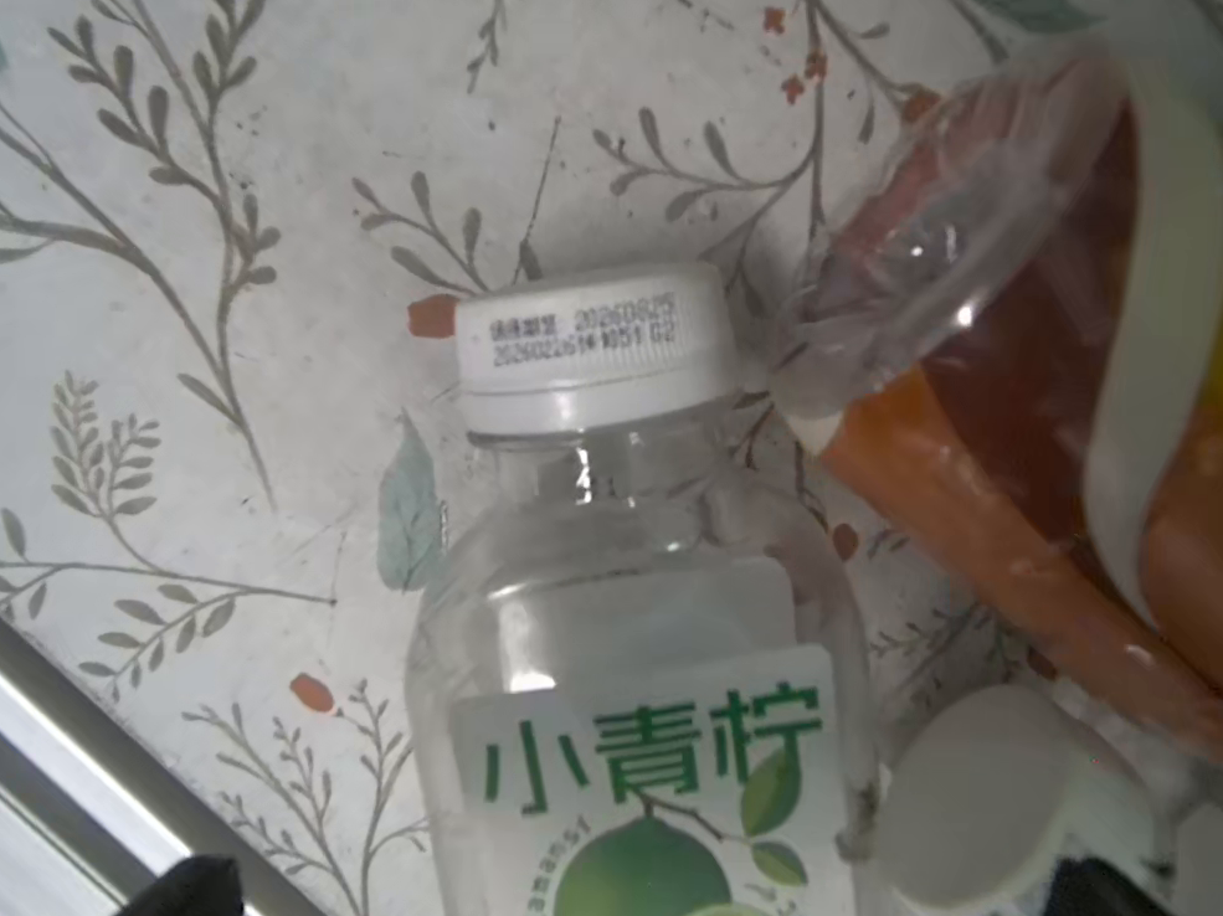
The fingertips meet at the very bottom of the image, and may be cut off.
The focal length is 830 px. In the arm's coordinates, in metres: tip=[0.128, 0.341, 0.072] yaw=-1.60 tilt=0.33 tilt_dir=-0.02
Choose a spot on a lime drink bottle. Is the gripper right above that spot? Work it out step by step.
Lime drink bottle: pixel (637, 649)
Where the gripper would land: (641, 799)
Error right in the image ≈ -0.001 m
Error up in the image ≈ 0.021 m
Image right, in the arm's axes = (cos(yaw), sin(yaw)) = (cos(-1.60), sin(-1.60)) = (-0.029, -1.000)
Image up, in the arm's axes = (-sin(yaw), cos(yaw)) = (1.000, -0.029)
Move = error right · image right + error up · image up = -0.001 · (-0.029, -1.000) + 0.021 · (1.000, -0.029) = (0.021, 0.000) m
Goal = tip + move = (0.128, 0.341) + (0.021, 0.000) = (0.149, 0.341) m
Length of the move = √(0.021² + 0.000²) = 0.021 m
Lined up (within 0.02 m)? 0.021 ≥ 0.02, so no
